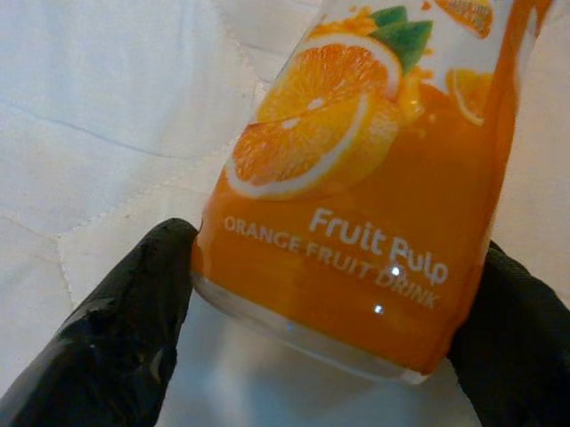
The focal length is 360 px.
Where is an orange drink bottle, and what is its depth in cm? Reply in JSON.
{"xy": [374, 178], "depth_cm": 6.6}
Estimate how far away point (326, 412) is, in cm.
8.7
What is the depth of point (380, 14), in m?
0.08
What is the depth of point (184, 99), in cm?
12.4
